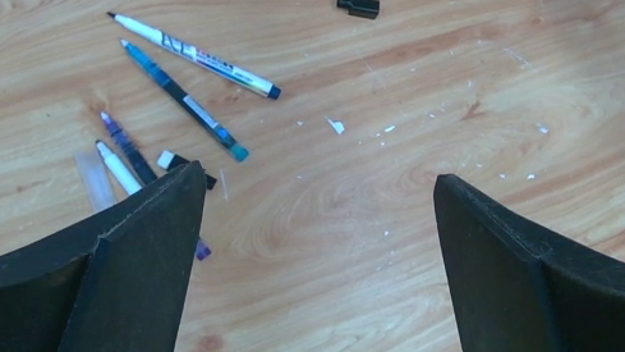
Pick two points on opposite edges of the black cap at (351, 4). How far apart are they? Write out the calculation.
True size ≈ 3.4 cm
Endpoints: (336, 2), (378, 10)
Apparent size = √((378 − 336)² + (10 − 2)²) = 43 px
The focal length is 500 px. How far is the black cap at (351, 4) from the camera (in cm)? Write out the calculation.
Distance = focal length × true size / apparent size = 500 × 3.4 / 43 = 39.5 cm
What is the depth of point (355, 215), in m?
0.365
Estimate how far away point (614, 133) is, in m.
0.433
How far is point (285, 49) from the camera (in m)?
0.383
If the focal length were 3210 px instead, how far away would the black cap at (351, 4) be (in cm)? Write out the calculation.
Distance = focal length × true size / apparent size = 3210 × 3.4 / 43 = 253.8 cm
